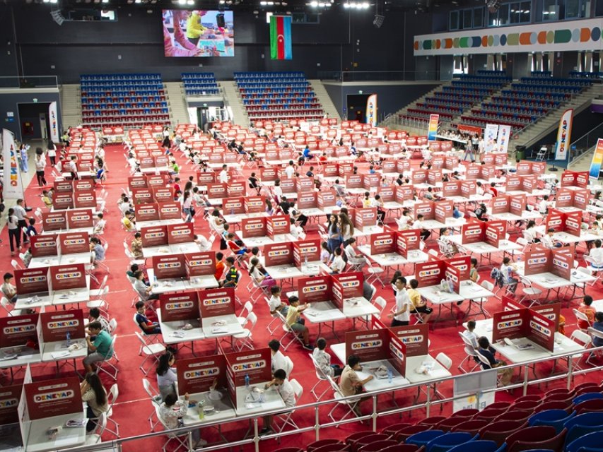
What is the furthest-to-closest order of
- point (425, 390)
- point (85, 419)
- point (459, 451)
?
point (425, 390) > point (85, 419) > point (459, 451)

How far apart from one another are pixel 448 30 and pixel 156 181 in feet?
122

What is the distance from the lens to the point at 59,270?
1381 centimetres

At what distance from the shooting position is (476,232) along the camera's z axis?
678 inches

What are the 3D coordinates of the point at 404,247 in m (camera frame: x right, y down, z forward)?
(2.70, 0.57, 16.04)

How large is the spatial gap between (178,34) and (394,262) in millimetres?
40467

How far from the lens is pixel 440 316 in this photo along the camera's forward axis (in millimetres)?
14343

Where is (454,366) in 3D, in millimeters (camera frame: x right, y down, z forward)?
(3016, 2783, 11984)

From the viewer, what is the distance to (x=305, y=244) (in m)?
15.4

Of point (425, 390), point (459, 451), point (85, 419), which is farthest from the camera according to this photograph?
point (425, 390)

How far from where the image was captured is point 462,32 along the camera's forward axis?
158 ft

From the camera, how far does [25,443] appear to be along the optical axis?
8.49 meters

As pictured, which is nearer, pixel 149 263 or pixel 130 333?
pixel 130 333

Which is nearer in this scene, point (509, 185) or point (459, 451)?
point (459, 451)

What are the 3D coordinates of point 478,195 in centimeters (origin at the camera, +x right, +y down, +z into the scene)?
(669, -114, 2294)

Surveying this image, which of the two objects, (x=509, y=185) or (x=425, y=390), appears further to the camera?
(x=509, y=185)

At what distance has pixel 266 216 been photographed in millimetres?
19016

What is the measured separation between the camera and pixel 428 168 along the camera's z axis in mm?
27392

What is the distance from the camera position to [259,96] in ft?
170

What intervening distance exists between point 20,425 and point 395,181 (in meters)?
20.1

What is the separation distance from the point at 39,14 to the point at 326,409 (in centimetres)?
4599

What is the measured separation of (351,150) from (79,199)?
1696 cm

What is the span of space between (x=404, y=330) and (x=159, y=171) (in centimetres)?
2138
